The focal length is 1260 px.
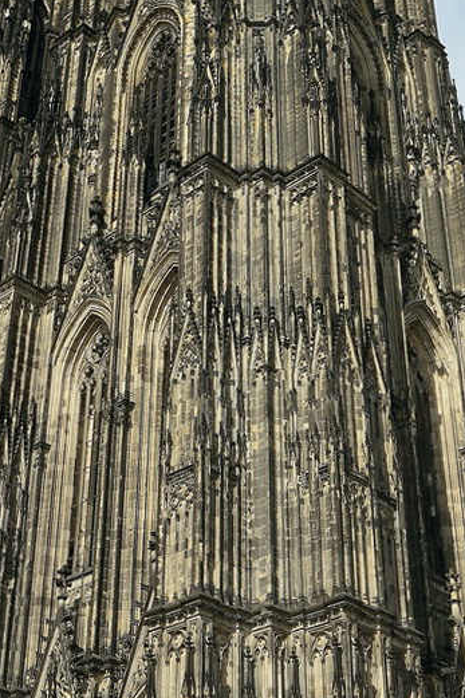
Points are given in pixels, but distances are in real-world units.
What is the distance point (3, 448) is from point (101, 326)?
3.97 metres

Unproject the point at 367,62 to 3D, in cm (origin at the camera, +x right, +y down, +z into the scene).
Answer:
(387, -820, 3557)

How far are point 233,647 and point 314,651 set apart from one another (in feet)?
4.45

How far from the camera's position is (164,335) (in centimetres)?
2810

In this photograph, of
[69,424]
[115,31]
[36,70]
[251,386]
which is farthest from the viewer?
[36,70]

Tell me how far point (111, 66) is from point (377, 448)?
1593 centimetres

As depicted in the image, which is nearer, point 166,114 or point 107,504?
point 107,504

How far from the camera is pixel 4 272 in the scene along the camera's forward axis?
1276 inches

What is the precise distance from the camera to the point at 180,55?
3206cm

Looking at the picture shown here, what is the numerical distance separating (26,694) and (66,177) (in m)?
14.0

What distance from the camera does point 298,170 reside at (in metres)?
26.4

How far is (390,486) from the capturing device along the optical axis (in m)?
23.7

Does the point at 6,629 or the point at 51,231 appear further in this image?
the point at 51,231

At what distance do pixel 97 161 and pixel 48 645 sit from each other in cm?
1342

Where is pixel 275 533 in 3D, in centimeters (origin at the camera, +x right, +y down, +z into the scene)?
(76, 325, 2231)

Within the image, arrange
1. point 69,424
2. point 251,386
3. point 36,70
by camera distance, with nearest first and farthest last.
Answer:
point 251,386
point 69,424
point 36,70

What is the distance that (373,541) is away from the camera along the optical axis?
22.2m

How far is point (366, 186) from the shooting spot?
29612mm

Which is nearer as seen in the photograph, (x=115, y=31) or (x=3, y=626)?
(x=3, y=626)

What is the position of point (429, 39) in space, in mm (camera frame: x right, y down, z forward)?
(5756, -9047, 36355)

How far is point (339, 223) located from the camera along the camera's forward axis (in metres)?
25.8

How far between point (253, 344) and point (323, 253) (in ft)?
8.18

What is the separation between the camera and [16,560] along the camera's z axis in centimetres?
2760
